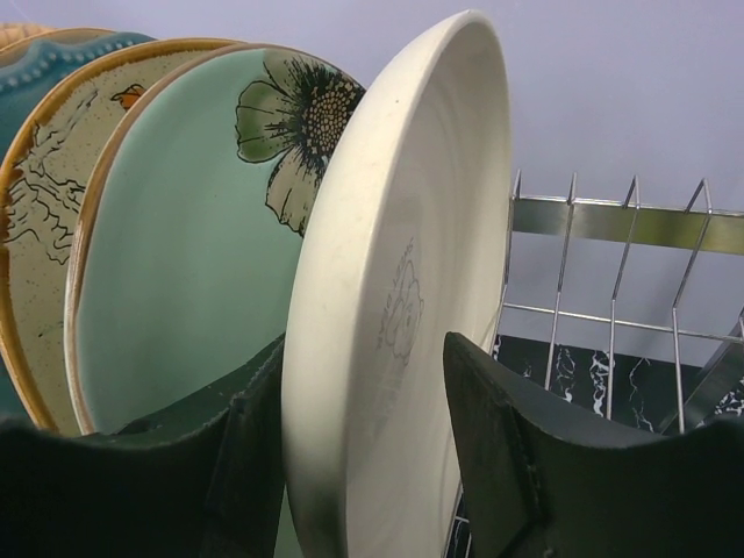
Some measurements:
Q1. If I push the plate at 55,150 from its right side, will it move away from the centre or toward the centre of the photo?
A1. away from the centre

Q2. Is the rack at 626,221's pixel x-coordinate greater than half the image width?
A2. yes

